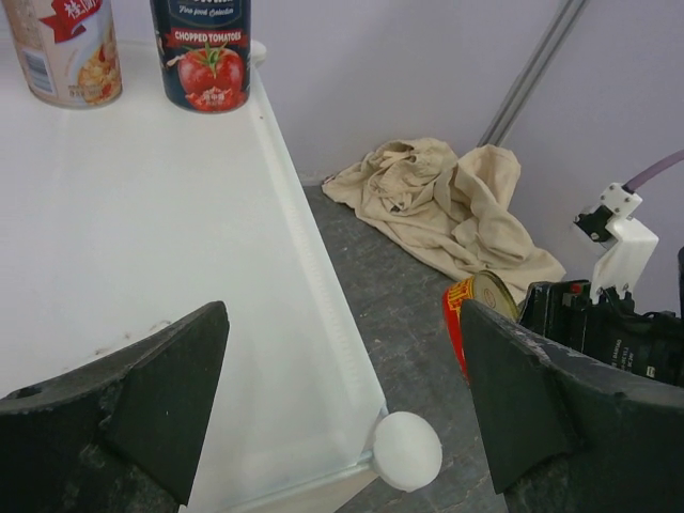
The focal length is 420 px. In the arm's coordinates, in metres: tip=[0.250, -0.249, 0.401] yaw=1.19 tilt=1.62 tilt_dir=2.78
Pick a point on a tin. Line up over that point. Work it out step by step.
Tin: pixel (65, 37)
Going straight down, the gripper lands at: (298, 403)
Error right in the picture ≈ -0.183 m
Error up in the picture ≈ 0.208 m
Picture right, in the arm's axes = (cos(yaw), sin(yaw)) = (cos(1.19), sin(1.19)) = (0.372, 0.928)
Picture up, in the arm's axes = (-sin(yaw), cos(yaw)) = (-0.928, 0.372)
Move = error right × picture right + error up × picture up = -0.183 × (0.372, 0.928) + 0.208 × (-0.928, 0.372) = (-0.261, -0.092) m
Target = tip + move = (0.250, -0.249) + (-0.261, -0.092) = (-0.011, -0.341) m
Length of the move = √((-0.261)² + (-0.092)²) = 0.277 m
Lined up to begin with (within 0.02 m)? 0.277 ≥ 0.02, so no
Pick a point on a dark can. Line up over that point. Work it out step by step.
Dark can: pixel (203, 34)
Going straight down, the gripper lands at: (298, 403)
Error right in the picture ≈ -0.100 m
Error up in the picture ≈ 0.234 m
Picture right, in the arm's axes = (cos(yaw), sin(yaw)) = (cos(1.19), sin(1.19)) = (0.372, 0.928)
Picture up, in the arm's axes = (-sin(yaw), cos(yaw)) = (-0.928, 0.372)
Move = error right × picture right + error up × picture up = -0.100 × (0.372, 0.928) + 0.234 × (-0.928, 0.372) = (-0.254, -0.006) m
Target = tip + move = (0.250, -0.249) + (-0.254, -0.006) = (-0.004, -0.255) m
Length of the move = √((-0.254)² + (-0.006)²) = 0.254 m
Lined up to begin with (within 0.02 m)? 0.254 ≥ 0.02, so no
